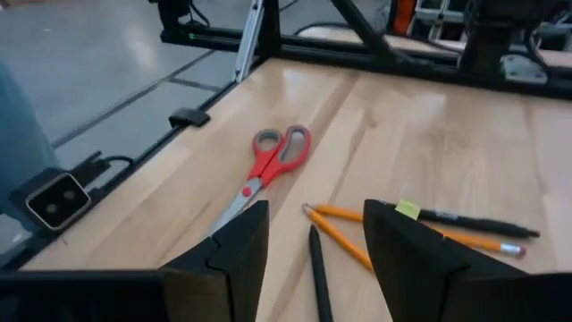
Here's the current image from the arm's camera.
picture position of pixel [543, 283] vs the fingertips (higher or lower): lower
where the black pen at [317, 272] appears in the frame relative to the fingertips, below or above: below
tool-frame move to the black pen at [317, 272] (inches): right: 0.6, down: 4.3, forward: 3.6
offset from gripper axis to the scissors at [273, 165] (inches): left: 1.1, down: 2.4
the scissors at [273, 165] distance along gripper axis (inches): 8.1
